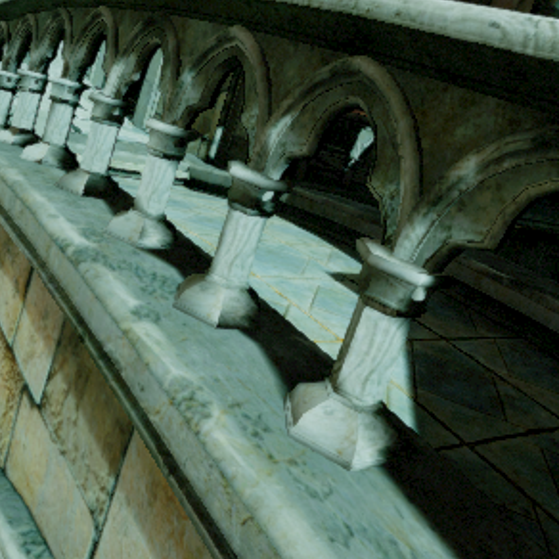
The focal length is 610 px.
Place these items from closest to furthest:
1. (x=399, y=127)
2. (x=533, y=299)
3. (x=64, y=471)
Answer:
1. (x=399, y=127)
2. (x=64, y=471)
3. (x=533, y=299)

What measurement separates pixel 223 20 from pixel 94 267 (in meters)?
1.13

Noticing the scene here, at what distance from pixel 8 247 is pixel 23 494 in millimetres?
1376

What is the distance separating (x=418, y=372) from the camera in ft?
11.5

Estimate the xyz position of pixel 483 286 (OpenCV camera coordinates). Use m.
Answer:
(1.46, -0.01, 4.95)

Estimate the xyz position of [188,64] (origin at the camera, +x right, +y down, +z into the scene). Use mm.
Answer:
(-395, -945, 2547)

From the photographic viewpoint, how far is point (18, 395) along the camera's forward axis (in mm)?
3311

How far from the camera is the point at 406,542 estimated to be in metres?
1.70

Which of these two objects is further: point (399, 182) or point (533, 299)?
point (533, 299)

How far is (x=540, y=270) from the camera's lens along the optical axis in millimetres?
15188

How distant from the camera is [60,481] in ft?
9.37

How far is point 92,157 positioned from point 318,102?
1.69m

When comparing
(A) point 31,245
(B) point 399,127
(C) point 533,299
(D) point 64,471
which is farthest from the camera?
(C) point 533,299

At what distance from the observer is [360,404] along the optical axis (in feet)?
6.26

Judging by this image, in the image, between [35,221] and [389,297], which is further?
[35,221]

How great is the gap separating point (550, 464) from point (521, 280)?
6.76 feet

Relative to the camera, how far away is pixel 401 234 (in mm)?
1762

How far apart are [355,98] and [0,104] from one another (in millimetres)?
3883

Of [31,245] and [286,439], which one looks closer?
[286,439]

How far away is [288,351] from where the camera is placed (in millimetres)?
2359

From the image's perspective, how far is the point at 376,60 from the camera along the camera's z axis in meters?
1.85

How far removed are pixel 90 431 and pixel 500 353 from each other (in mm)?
2691

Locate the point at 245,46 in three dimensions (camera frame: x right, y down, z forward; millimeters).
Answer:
(-126, -901, 2266)
